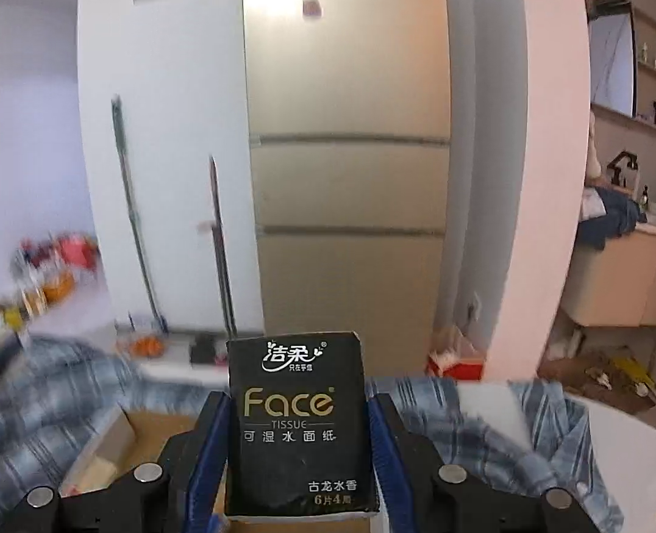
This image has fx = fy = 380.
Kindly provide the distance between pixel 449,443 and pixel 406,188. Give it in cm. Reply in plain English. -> I get 74 centimeters.
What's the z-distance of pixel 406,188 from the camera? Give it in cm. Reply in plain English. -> 94 centimeters.
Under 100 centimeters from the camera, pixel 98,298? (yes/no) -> no
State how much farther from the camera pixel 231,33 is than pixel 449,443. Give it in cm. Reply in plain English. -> Approximately 92 centimeters.
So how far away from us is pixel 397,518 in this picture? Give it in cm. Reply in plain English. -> 7 centimeters from the camera.
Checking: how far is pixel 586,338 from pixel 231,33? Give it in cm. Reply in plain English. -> Roughly 214 centimeters.
